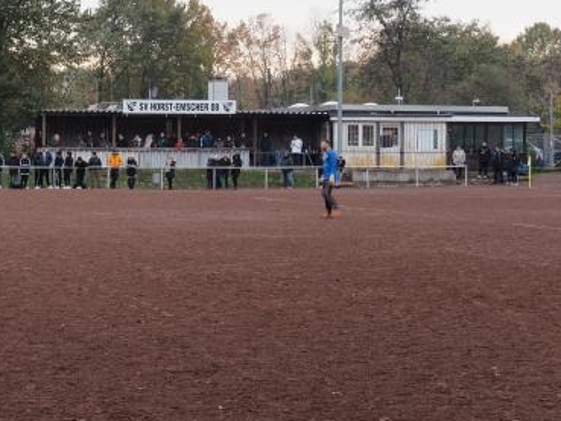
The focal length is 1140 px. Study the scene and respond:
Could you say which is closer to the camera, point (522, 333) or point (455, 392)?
point (455, 392)

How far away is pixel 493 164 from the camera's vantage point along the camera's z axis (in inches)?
2139

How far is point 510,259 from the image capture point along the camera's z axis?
17413 mm

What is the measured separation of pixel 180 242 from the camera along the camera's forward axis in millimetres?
19695

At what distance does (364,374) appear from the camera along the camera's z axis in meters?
8.93

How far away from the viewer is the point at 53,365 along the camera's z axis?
911cm

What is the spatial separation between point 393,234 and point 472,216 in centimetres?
676

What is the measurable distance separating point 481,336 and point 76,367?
380 centimetres

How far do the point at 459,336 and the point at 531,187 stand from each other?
38.7m

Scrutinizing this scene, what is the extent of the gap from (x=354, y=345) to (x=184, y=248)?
877cm

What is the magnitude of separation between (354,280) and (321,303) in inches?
81.1

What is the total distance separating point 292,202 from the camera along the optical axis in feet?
114

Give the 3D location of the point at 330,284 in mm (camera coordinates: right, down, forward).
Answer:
(614, 915, 14126)

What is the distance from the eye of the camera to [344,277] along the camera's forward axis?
1490cm

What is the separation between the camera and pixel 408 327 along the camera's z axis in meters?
11.1

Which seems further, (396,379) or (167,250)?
(167,250)

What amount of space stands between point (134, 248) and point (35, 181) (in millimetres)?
29098

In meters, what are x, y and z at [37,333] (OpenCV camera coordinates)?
(-2.24, 1.14, 10.46)

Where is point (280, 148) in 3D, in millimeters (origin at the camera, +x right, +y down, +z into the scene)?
(-1, -3145, 57609)

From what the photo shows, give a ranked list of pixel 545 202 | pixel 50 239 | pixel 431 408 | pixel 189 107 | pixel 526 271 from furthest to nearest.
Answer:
pixel 189 107
pixel 545 202
pixel 50 239
pixel 526 271
pixel 431 408

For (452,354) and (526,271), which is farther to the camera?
(526,271)

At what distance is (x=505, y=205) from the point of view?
110 feet

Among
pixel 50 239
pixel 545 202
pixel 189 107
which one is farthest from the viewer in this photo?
pixel 189 107
